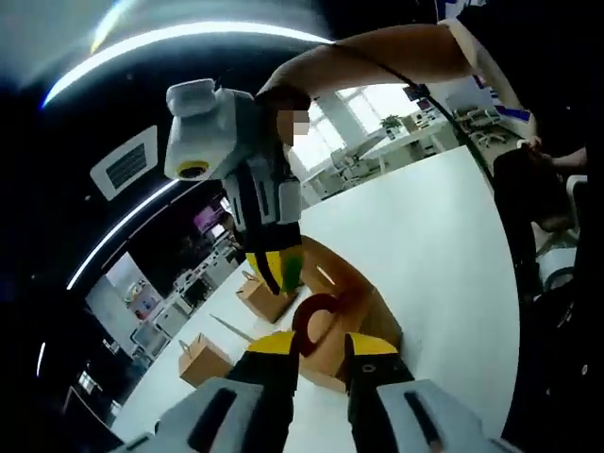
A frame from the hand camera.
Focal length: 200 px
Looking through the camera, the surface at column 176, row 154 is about 0.10 m away.
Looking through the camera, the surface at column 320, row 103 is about 4.16 m away.
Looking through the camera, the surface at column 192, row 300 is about 2.78 m away.
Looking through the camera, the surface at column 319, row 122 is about 4.51 m away.
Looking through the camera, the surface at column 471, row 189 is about 0.34 m away.
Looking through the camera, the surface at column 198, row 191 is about 5.01 m away.
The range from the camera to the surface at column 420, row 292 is 0.24 m.
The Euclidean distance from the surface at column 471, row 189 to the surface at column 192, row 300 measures 3.61 m.
